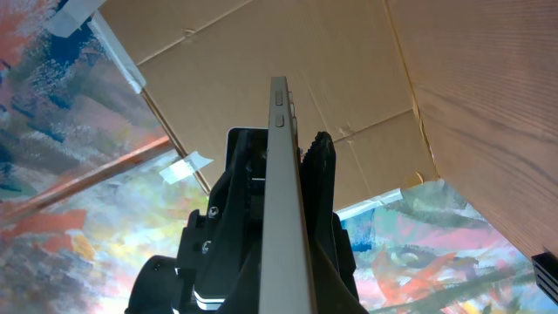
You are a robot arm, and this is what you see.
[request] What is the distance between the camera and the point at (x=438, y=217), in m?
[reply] 0.803 m
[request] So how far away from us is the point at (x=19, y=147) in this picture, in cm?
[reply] 78.0 cm
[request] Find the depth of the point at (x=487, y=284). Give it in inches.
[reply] 34.7 in
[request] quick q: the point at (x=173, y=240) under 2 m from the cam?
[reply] yes
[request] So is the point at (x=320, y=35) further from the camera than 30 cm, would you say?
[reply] yes
